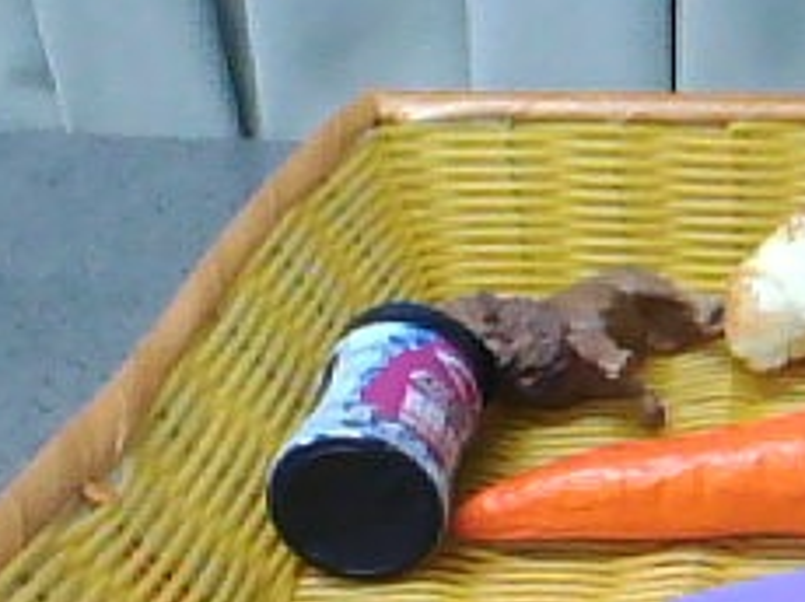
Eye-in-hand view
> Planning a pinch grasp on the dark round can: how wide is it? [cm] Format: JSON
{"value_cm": 3.9}
